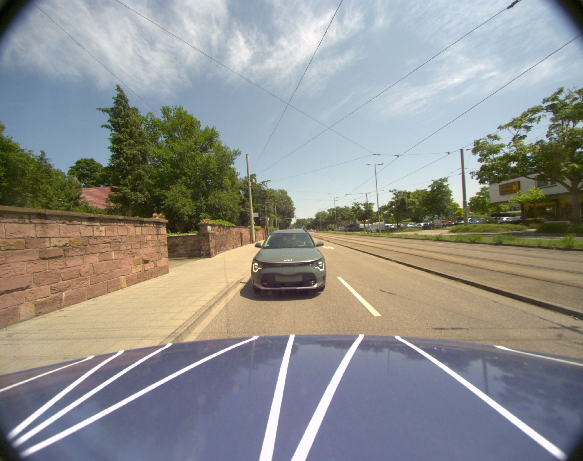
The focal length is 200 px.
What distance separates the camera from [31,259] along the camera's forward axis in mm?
3645

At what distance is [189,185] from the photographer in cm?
3286

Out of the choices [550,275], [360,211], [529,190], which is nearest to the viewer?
[550,275]

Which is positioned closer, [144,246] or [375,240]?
[144,246]

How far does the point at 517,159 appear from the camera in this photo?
16.7 metres

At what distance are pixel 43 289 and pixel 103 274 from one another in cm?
119

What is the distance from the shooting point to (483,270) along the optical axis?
22.4ft

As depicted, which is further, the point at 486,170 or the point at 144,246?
the point at 486,170

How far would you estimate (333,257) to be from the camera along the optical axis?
11.9 meters

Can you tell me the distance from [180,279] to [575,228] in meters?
26.5

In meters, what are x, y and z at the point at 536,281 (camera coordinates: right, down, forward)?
(6.36, 1.25, 5.33)

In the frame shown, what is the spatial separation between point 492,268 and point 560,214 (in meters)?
29.3

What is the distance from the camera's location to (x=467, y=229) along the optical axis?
24.8 m

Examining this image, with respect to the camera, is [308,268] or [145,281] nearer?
[308,268]

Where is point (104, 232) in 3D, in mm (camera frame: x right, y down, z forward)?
(-4660, -6, 5082)

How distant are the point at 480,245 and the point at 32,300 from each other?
17992mm

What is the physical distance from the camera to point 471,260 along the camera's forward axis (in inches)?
333

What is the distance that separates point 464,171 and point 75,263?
1371 inches

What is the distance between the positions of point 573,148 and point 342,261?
21804mm

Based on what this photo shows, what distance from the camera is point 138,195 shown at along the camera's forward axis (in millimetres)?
13267

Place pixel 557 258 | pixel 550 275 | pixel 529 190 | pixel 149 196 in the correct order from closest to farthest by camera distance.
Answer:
pixel 550 275 → pixel 557 258 → pixel 529 190 → pixel 149 196

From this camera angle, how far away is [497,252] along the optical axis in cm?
988

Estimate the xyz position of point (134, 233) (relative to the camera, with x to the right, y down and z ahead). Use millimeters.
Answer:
(-4692, 27, 6084)
